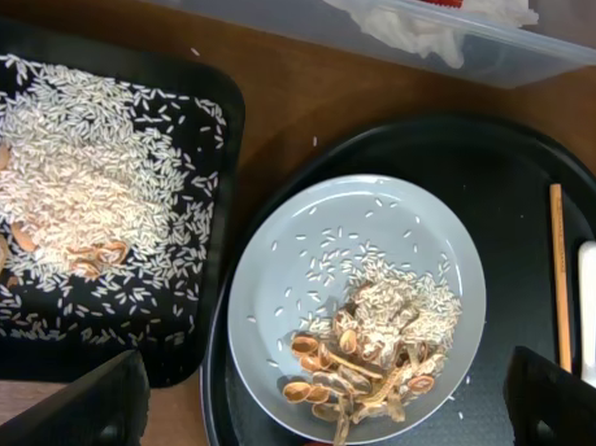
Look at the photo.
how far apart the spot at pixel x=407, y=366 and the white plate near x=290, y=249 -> 119 millimetres
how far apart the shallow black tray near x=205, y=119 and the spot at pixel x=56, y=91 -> 88 millimetres
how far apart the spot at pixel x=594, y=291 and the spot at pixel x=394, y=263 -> 186 millimetres
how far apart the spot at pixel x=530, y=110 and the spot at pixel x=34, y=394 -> 409 millimetres
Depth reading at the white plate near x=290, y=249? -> 288 millimetres
